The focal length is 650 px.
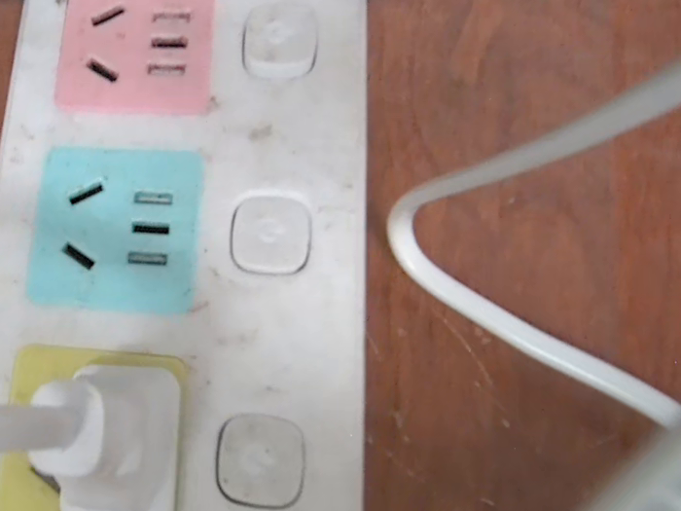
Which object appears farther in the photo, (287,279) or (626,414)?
(626,414)

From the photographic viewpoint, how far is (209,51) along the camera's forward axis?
14.0 centimetres

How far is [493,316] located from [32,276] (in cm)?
10.2

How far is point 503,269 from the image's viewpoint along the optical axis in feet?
0.562

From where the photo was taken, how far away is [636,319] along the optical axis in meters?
0.172

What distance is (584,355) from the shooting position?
0.165 metres

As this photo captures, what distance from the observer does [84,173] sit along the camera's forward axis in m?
0.127

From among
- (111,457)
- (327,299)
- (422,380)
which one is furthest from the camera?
(422,380)

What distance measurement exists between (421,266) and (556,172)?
1.55 inches

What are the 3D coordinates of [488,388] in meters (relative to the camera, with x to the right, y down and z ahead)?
(0.030, 0.028, 0.160)

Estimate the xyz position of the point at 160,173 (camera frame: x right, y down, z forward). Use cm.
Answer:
(-3.6, -1.5, 13.0)

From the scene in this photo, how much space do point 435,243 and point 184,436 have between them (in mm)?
83

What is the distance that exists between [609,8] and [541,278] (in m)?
0.071

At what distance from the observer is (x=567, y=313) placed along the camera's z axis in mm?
170

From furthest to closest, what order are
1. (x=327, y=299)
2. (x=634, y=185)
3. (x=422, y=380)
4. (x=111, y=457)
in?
(x=634, y=185), (x=422, y=380), (x=327, y=299), (x=111, y=457)

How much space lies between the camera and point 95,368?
0.340ft

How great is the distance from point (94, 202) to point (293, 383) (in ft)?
0.167

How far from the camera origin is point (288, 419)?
4.54 inches

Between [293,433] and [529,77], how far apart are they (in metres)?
0.115

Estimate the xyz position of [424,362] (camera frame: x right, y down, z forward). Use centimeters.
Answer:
(1.7, 2.3, 16.0)

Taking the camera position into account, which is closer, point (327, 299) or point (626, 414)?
point (327, 299)

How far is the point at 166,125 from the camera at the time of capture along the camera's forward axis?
0.437ft
